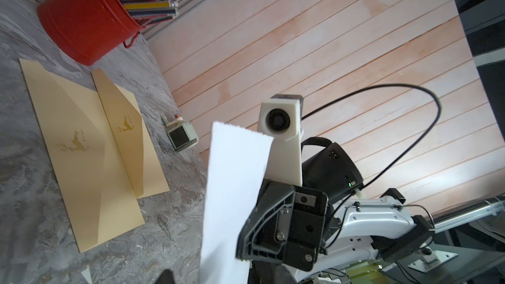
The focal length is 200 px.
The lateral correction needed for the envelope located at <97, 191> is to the left.
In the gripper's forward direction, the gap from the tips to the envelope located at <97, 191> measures 0.151 meters.
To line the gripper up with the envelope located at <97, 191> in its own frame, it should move 0.162 meters left and 0.060 meters down.
